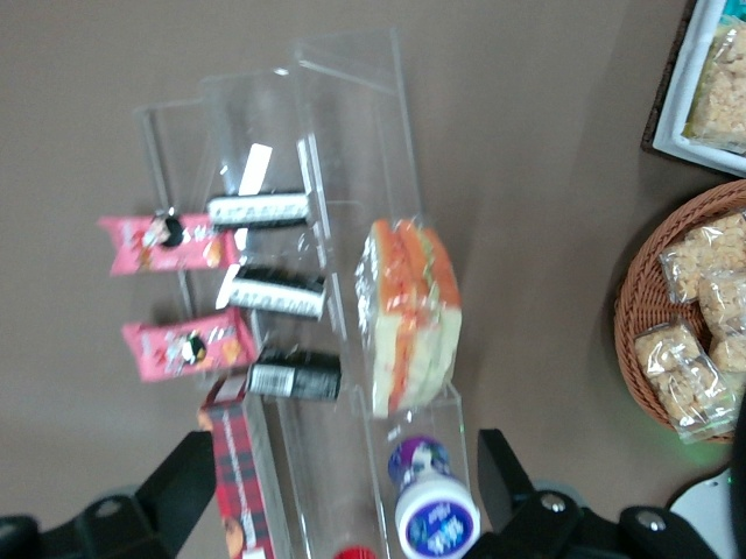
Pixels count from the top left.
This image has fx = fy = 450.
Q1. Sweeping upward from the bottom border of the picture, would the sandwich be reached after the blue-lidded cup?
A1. yes

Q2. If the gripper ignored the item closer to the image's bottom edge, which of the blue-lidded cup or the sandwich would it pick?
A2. the sandwich

